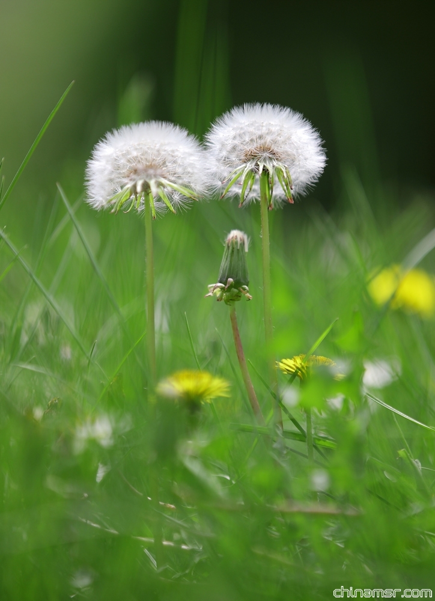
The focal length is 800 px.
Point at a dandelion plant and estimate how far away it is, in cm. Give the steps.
Pixel: (264, 173)
Endpoints: (259, 104), (278, 421)
Size in the image = sqrt((278 - 259)**2 + (421 - 104)**2) = 318 px
Actual size ~ 11.9 cm
Distance from the camera = focal length * actual size / size in the image = 800 * 11.9 / 318 = 29.9 cm
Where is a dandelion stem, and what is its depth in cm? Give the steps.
Pixel: (151, 368)
Endpoints: (148, 196), (160, 566)
Size in the image = sqrt((160 - 148)**2 + (566 - 196)**2) = 370 px
Actual size ~ 11.9 cm
Distance from the camera = focal length * actual size / size in the image = 800 * 11.9 / 370 = 25.7 cm
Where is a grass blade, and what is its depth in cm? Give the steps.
Pixel: (96, 267)
Endpoints: (58, 184), (141, 368)
Size in the image = sqrt((141 - 58)**2 + (368 - 184)**2) = 202 px
Actual size ~ 7.8 cm
Distance from the camera = focal length * actual size / size in the image = 800 * 7.8 / 202 = 30.9 cm
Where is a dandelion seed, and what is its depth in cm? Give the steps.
Pixel: (145, 169)
Endpoints: (86, 176), (202, 161)
Size in the image = sqrt((202 - 86)**2 + (176 - 161)**2) = 117 px
Actual size ~ 4.2 cm
Distance from the camera = focal length * actual size / size in the image = 800 * 4.2 / 117 = 28.7 cm
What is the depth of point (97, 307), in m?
0.376
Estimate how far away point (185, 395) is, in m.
0.265
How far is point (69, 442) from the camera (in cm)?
24.7
